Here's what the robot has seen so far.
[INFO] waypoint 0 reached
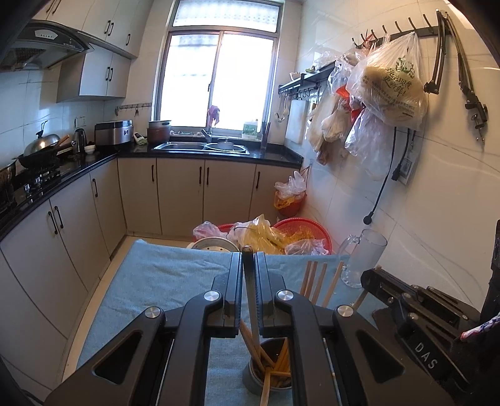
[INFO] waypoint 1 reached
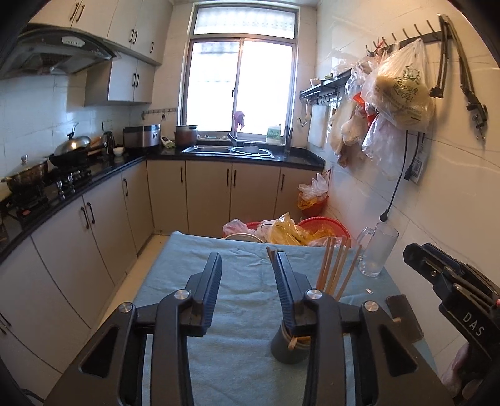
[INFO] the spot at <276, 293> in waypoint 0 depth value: 8.2 cm
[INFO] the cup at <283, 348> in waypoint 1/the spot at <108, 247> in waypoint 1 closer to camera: The cup at <283, 348> in waypoint 1
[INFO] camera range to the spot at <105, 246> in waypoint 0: 113.3 cm
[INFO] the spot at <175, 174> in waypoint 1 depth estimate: 144.3 cm
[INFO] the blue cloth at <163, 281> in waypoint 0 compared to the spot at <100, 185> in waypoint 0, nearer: The blue cloth at <163, 281> in waypoint 0
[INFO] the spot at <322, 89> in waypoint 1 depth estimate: 112.3 cm
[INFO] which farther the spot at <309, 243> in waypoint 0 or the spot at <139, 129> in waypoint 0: The spot at <139, 129> in waypoint 0
